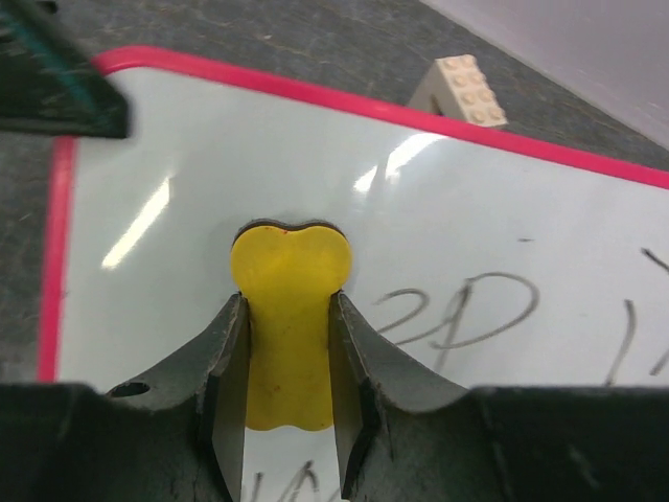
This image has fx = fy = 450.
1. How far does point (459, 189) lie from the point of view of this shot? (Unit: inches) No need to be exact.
6 inches
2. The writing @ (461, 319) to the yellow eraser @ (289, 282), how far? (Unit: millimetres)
72 millimetres
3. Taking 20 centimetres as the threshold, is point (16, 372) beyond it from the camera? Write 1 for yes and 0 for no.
1
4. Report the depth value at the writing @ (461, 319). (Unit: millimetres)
173 millimetres
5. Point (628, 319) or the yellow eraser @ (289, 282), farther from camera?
point (628, 319)
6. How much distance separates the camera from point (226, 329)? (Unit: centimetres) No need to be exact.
11 centimetres
